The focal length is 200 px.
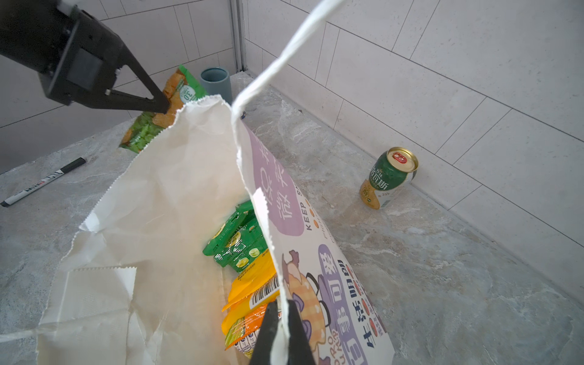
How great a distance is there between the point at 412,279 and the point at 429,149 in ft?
0.832

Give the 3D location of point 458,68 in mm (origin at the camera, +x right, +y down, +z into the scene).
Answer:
(290, -197, 336)

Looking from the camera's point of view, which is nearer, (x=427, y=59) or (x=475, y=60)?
(x=475, y=60)

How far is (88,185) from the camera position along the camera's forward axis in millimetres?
420

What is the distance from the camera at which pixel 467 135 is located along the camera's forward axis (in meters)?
0.374

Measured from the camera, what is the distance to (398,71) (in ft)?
1.305

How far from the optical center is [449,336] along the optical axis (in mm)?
321

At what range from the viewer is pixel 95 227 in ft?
0.615

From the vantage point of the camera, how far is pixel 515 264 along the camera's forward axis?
393 millimetres

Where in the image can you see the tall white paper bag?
(158, 206)

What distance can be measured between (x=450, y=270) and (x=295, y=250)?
1.351ft

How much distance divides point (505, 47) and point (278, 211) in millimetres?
416

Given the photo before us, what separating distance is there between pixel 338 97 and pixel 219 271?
1.528ft

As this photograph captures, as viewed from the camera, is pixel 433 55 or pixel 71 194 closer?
pixel 433 55

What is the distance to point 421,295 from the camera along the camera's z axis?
13.78 inches

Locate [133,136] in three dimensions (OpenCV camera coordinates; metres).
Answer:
(-0.208, -0.080, 0.289)

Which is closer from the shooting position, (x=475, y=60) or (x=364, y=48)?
(x=475, y=60)

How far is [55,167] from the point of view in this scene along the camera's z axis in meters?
0.438
